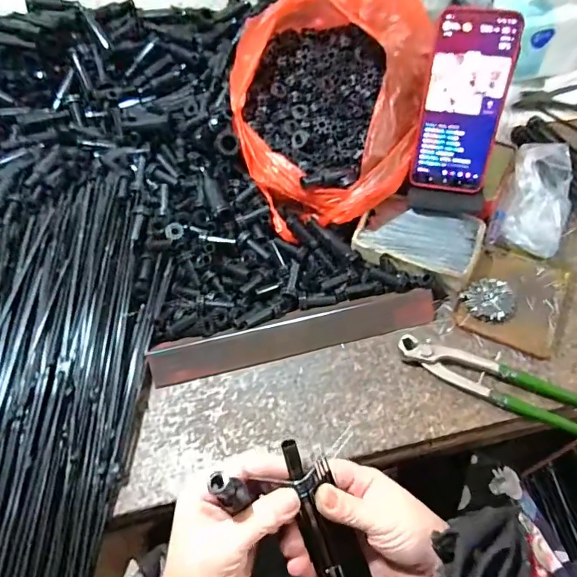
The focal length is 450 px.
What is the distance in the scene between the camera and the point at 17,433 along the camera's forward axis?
15.77 inches

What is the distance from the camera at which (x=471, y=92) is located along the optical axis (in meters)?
0.443

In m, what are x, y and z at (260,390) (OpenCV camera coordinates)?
(-0.026, 0.100, 0.438)

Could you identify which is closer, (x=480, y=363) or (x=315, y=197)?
(x=480, y=363)

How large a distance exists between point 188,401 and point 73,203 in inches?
10.30

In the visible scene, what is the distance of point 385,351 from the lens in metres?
0.452

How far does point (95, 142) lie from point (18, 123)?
116 mm

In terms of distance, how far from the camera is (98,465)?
389 millimetres

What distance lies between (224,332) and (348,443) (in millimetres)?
160

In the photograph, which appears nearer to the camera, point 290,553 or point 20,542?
point 290,553

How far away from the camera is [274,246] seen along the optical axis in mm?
487

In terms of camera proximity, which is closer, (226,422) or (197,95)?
(226,422)

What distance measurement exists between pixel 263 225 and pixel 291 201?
1.71 inches

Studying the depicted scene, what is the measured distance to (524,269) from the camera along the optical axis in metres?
0.492

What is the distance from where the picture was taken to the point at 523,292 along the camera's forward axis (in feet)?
1.554

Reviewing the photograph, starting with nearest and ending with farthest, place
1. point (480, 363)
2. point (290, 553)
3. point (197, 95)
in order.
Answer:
point (290, 553), point (480, 363), point (197, 95)

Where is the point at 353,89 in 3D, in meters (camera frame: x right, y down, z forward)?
(0.074, -0.224, 0.517)

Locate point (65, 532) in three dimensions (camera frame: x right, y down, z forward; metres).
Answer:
(-0.179, 0.198, 0.369)

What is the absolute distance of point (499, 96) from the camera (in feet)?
1.431

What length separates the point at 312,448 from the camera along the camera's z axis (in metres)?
0.403

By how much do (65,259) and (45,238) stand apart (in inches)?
1.66

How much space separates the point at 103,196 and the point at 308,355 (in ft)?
0.932

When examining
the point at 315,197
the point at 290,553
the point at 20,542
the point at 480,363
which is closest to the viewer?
the point at 290,553
